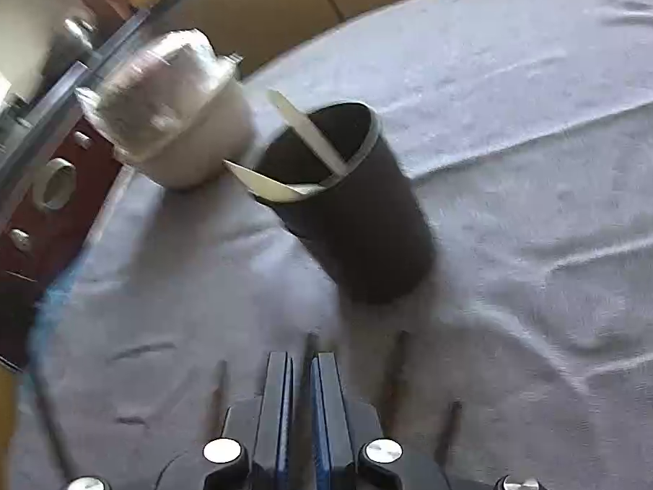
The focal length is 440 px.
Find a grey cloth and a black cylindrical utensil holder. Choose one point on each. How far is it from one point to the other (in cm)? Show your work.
Grey cloth: at (639, 307), depth ≈ 17.5 cm
Black cylindrical utensil holder: at (362, 225), depth ≈ 22.7 cm
Gap in the image plane ≈ 14.7 cm
Depth gap = 22.7 − 17.5 = 5.2 cm
Total distance = √(gap in the image plane² + depth gap²) = √(14.7² + 5.2²) = 15.6 cm
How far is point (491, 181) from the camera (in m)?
0.281
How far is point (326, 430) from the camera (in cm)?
8.9
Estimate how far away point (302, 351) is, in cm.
28.2
